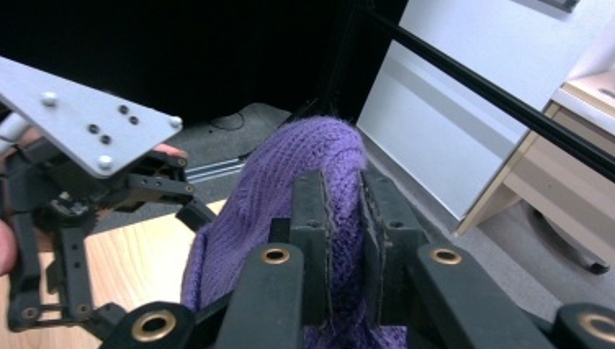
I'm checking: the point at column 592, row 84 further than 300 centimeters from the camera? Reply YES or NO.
NO.
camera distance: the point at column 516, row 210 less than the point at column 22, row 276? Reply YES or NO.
NO.
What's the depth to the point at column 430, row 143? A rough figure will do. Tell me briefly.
The point at column 430, row 143 sits about 152 centimeters away.
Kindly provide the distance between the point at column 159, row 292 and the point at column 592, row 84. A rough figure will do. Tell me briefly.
It's about 135 centimeters.
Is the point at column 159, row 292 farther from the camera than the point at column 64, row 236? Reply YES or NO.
YES.
